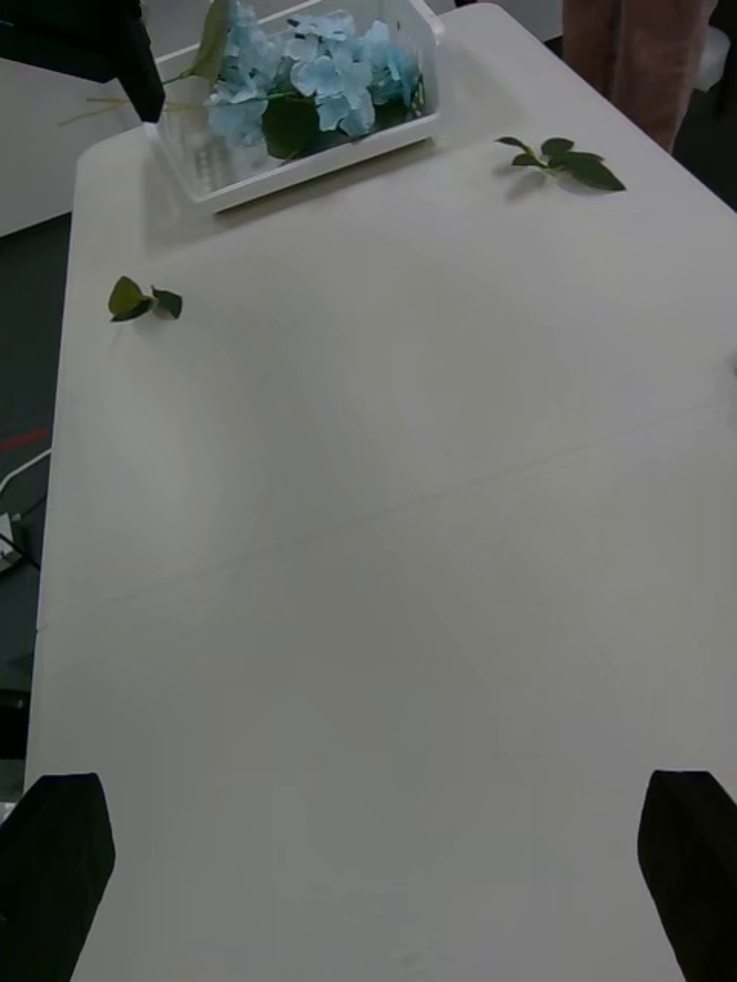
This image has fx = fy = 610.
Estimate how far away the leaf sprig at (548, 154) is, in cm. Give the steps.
Actual size ≈ 13.6 cm
Opposite edges: (498, 140), (612, 172)
Apparent size = √((612 − 498)² + (172 − 140)²) = 118 px
Depth = focal length × actual size / apparent size = 610 × 13.6 / 118 = 70.3 cm
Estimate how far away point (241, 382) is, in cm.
61.0
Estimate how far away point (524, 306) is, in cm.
58.1
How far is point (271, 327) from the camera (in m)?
0.648
